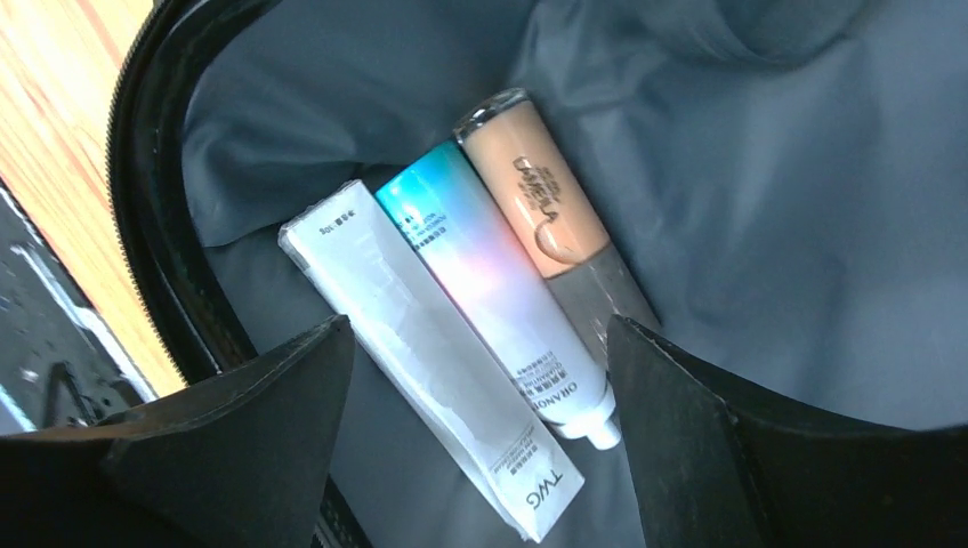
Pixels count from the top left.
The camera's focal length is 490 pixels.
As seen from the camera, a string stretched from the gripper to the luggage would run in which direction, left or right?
right
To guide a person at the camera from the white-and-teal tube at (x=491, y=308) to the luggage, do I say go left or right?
right
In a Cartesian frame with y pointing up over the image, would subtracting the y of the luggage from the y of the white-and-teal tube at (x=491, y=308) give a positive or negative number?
negative
